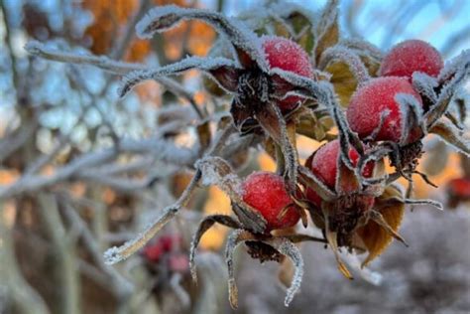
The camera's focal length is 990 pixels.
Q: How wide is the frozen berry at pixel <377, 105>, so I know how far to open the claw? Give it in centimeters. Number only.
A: 1.6
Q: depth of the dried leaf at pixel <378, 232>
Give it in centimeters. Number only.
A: 24.4
